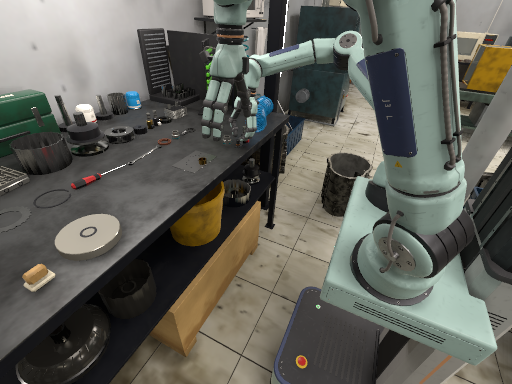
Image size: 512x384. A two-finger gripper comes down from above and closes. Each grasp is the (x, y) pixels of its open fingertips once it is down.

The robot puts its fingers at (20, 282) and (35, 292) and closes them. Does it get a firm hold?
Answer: Yes

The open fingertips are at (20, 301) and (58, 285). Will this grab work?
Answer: No

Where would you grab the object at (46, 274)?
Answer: [[15, 294], [61, 266]]

